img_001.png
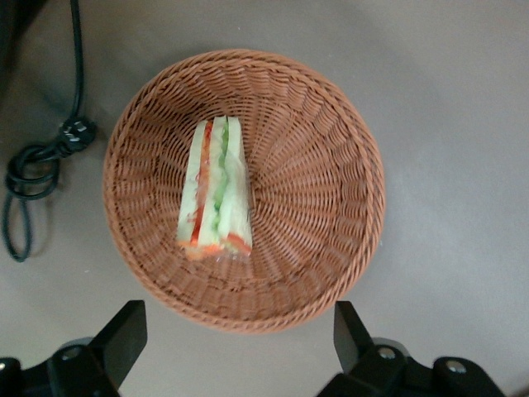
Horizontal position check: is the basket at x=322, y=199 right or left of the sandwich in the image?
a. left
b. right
b

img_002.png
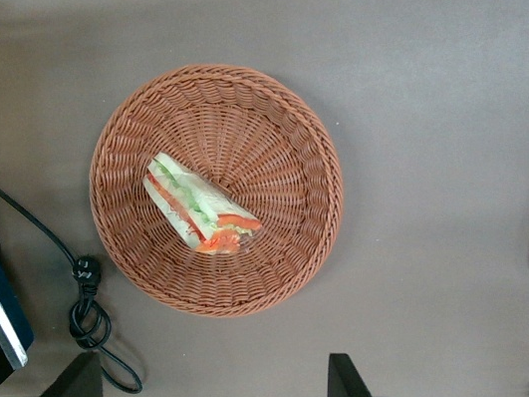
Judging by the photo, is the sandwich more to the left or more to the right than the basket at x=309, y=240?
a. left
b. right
a

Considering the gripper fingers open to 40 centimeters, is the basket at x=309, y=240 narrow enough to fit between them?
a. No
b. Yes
b

